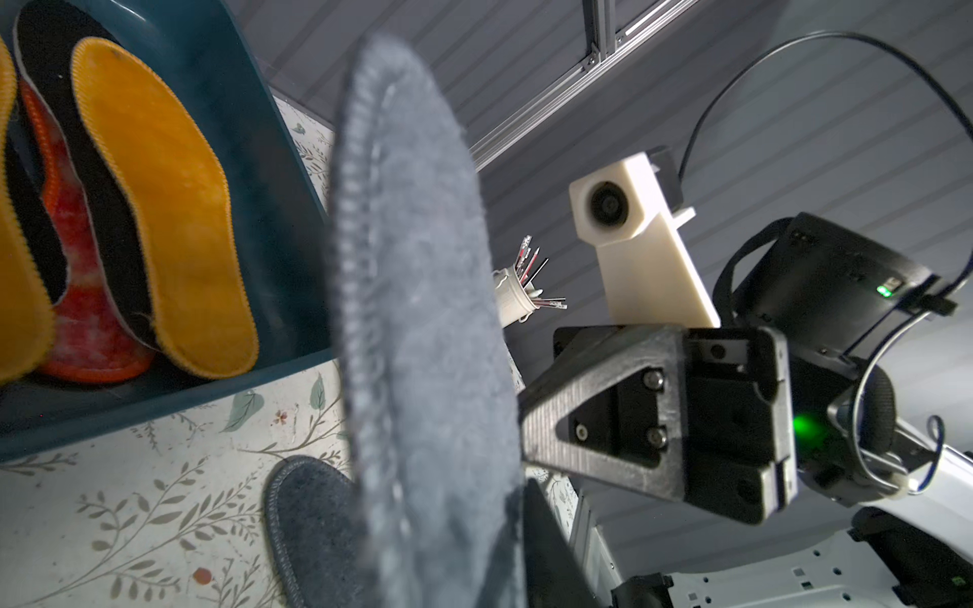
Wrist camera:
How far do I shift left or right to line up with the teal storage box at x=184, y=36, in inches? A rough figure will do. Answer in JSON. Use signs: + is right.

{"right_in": -10}

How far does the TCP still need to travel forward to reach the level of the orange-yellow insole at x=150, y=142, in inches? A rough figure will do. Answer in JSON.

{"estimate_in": 7}

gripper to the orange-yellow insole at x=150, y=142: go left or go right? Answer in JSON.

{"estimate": "left"}

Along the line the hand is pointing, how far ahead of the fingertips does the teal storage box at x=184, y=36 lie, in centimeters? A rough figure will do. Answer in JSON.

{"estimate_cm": 30}

